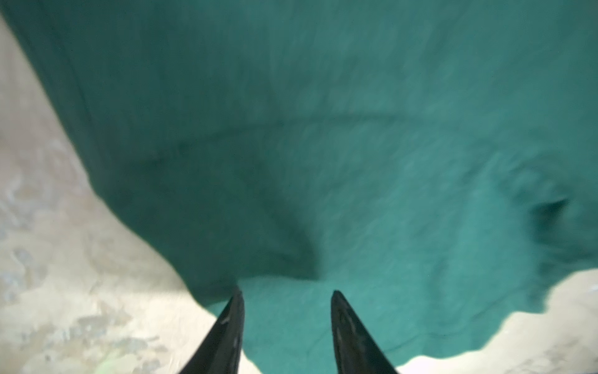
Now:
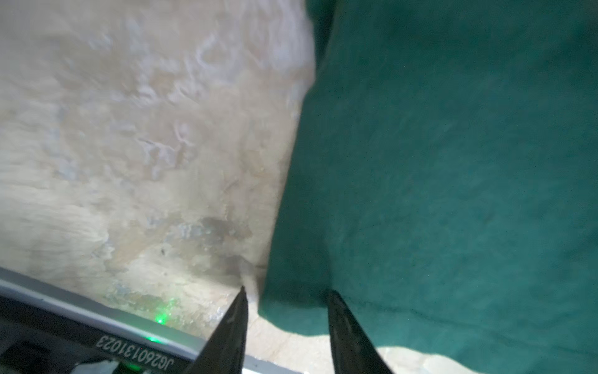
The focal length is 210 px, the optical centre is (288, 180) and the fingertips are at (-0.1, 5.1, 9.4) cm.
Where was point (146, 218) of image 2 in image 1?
[16, 337]
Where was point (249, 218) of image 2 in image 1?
[124, 306]
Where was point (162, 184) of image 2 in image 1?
[20, 304]
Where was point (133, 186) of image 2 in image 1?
out of view
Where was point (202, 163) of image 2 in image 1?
[55, 278]
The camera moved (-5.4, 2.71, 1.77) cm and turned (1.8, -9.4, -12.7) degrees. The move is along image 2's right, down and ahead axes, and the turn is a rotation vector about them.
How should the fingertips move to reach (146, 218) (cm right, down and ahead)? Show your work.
Match in image 1: (16, 337)
Lens distortion: small
Without the rotation = (16, 337) rotated by (-1.8, 9.4, 12.7) degrees = (67, 268)
Shift in x = 67 - 146 = -79 px
Pixels from centre = 67 - 288 = -221 px
Depth = (focal length * move right - pixels from centre * move ahead) / shift = (210 * (-5.4) - (-221) * 1.77) / (-79) = (-1134 - (-391.17)) / (-79) = -742.83 / (-79) = 9.4 cm
Right of the camera = (x - centre x) * depth / focal length = (146 - 288) * 9.4 / 210 = -6.4 cm
Down from the camera = (y - centre y) * depth / focal length = (218 - 180) * 9.4 / 210 = 1.7 cm
Offset = (right, down, depth) - fingertips = (-6.4, 1.7, 9.4) - (-0.1, 5.1, 9.4) = (-6.3, -3.4, 0.0) cm
Would closing now pinch that exact spot? no
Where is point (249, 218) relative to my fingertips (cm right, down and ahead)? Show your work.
Match in image 1: (124, 306)
Lens distortion: small
Without the rotation = (124, 306) rotated by (-1.8, 9.4, 12.7) degrees = (150, 268)
Shift in x = 150 - 249 = -99 px
Pixels from centre = 150 - 288 = -138 px
Depth = (focal length * move right - pixels from centre * move ahead) / shift = (210 * (-5.4) - (-138) * 1.77) / (-99) = (-1134 - (-244.26)) / (-99) = -889.74 / (-99) = 9.0 cm
Right of the camera = (x - centre x) * depth / focal length = (249 - 288) * 9.0 / 210 = -1.7 cm
Down from the camera = (y - centre y) * depth / focal length = (218 - 180) * 9.0 / 210 = 1.6 cm
Offset = (right, down, depth) - fingertips = (-1.7, 1.6, 9.0) - (-0.1, 5.1, 9.4) = (-1.6, -3.5, -0.4) cm
Would closing now pinch that exact spot? no
